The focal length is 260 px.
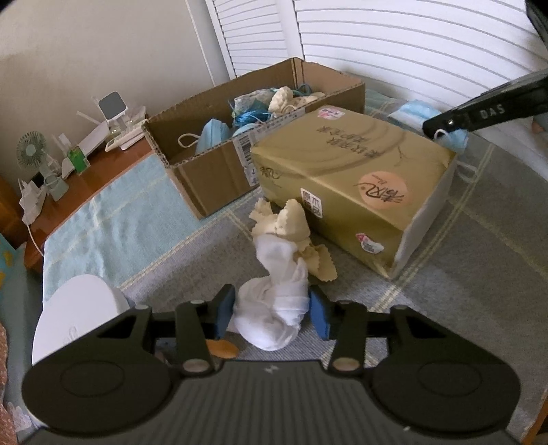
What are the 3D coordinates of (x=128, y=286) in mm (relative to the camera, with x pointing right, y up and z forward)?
(-133, -52, 208)

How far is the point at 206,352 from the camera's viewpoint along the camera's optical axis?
6.5 cm

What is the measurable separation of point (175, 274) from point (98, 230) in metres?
0.16

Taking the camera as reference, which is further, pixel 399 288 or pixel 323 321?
pixel 399 288

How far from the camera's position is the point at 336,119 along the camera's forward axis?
0.19 m

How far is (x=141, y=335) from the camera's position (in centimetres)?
7.1

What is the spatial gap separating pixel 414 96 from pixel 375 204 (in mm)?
305

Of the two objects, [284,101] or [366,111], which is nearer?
[284,101]

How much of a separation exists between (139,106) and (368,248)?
0.88 m

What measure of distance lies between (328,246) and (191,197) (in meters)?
0.12

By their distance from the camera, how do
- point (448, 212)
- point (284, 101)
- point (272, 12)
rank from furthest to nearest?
point (272, 12) > point (284, 101) > point (448, 212)

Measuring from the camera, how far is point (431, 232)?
175 mm

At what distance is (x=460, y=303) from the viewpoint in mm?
135

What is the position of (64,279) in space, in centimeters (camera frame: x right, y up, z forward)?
(-25.3, -5.9, 23.4)

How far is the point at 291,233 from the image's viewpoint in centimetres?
15.9

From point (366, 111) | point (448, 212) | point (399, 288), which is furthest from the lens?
point (366, 111)

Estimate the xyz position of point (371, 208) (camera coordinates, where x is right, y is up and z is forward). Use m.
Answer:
(0.054, 0.012, 0.129)

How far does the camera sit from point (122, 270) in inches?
8.72

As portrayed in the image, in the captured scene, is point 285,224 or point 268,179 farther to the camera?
point 268,179

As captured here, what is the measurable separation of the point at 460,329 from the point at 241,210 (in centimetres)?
20.6

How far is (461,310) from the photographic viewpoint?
0.433 feet

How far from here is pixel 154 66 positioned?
665mm

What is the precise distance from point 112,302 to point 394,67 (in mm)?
439
